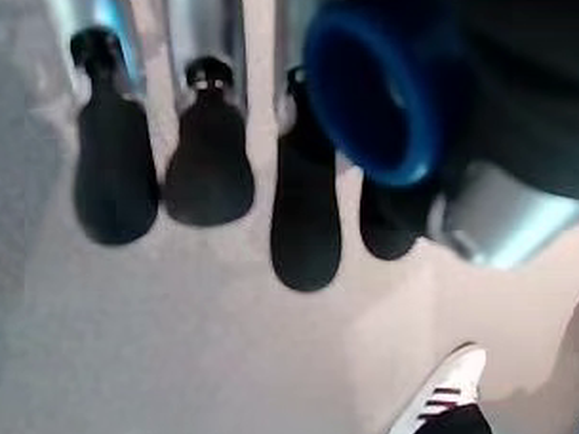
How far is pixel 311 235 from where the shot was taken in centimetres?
11.7

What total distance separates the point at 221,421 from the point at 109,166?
0.74 meters

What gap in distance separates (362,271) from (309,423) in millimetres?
275

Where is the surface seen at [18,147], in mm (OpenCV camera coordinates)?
(-230, -57, 517)

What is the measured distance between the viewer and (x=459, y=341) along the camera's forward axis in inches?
42.68

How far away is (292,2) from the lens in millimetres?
116

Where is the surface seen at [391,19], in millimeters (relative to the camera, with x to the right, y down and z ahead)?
(12, -23, 76)

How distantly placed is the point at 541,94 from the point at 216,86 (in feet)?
0.25

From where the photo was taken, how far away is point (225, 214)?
0.12 metres

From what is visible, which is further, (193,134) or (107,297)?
(107,297)

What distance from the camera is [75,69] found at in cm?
12.0

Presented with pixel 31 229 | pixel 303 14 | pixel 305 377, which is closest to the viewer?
pixel 303 14

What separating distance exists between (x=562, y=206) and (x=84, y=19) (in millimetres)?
87

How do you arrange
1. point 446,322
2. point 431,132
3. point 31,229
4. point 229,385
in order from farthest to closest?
point 446,322, point 229,385, point 31,229, point 431,132

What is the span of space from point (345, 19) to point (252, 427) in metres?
0.83

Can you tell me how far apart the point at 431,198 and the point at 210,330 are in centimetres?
65.5

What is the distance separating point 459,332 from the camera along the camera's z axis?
1.07m

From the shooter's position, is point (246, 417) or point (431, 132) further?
point (246, 417)

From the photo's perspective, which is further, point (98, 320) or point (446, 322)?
point (446, 322)

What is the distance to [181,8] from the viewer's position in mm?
121

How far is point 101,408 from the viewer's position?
0.67 m

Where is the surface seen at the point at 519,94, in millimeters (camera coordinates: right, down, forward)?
(24, -13, 65)

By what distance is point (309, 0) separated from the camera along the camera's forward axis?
0.376 feet
